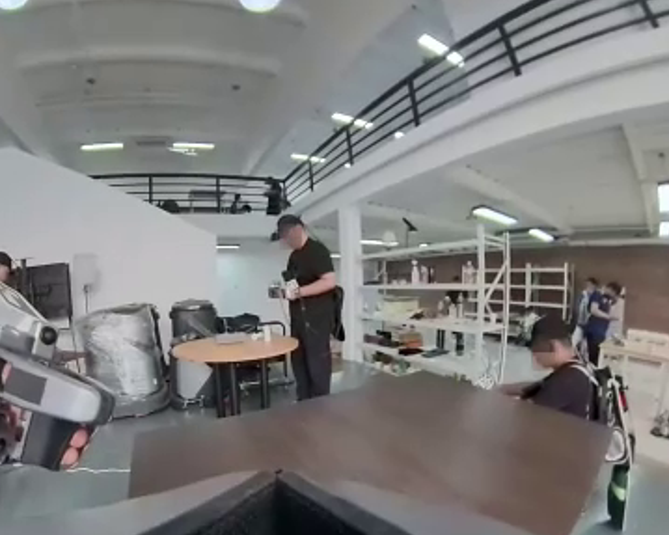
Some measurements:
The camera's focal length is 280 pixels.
Q: Camera-to-table seen at (250, 351) range, in meters? It may not be in the frame, in which case answer "none".
A: 1.82 meters.
